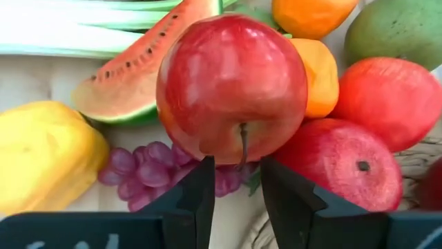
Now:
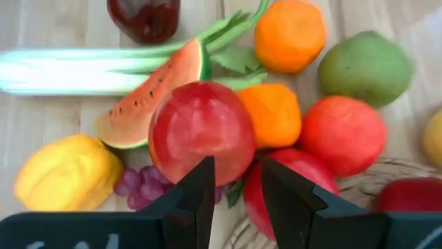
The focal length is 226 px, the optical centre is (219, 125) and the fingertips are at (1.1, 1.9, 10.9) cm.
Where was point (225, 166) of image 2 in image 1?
[268, 128]
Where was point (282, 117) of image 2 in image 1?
[324, 76]
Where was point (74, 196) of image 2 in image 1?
[41, 182]
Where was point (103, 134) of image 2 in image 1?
[83, 105]
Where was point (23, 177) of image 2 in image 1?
out of view
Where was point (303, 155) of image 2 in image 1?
[345, 124]
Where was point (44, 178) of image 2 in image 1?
out of view
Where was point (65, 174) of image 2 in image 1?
[29, 152]
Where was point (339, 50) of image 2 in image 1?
[380, 3]
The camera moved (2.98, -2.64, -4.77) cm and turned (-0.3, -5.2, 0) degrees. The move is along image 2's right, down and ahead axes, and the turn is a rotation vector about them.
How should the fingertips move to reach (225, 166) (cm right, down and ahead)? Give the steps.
In image 1: (268, 128)
Lens distortion: small
With the camera's turn undone = (268, 128) rotated by (0.3, 5.2, 0) degrees = (290, 127)
Parallax in x = 290 - 225 = 65 px
Pixels from centre = 290 - 219 = 71 px
Depth = (focal length × move right - pixels from centre × move ahead) / parallax = (226 × 2.98 - 71 × (-4.77)) / 65 = (673.48 - (-338.67)) / 65 = 1012.15 / 65 = 15.6 cm
Right of the camera = (x - centre x) × depth / focal length = (225 - 219) × 15.6 / 226 = 0.4 cm
Down from the camera = (y - centre y) × depth / focal length = (166 - 125) × 15.6 / 226 = 2.8 cm
Offset = (right, down, depth) - fingertips = (0.4, 2.8, 15.6) - (1.1, 1.9, 10.9) = (-0.7, 0.9, 4.7) cm
Between the fingers? no
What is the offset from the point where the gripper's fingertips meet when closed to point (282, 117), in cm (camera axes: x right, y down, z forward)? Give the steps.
In image 1: (324, 76)
Lens distortion: small
With the camera's turn undone = (324, 76) rotated by (0.3, 5.2, 0) degrees = (350, 72)
Parallax in x = 350 - 282 = 68 px
Pixels from centre = 350 - 219 = 131 px
Depth = (focal length × move right - pixels from centre × move ahead) / parallax = (226 × 2.98 - 131 × (-4.77)) / 68 = (673.48 - (-624.87)) / 68 = 1298.35 / 68 = 19.1 cm
Right of the camera = (x - centre x) × depth / focal length = (282 - 219) × 19.1 / 226 = 5.3 cm
Down from the camera = (y - centre y) × depth / focal length = (117 - 125) × 19.1 / 226 = -0.7 cm
Offset = (right, down, depth) - fingertips = (5.3, -0.7, 19.1) - (1.1, 1.9, 10.9) = (4.2, -2.6, 8.2) cm
Between the fingers? no
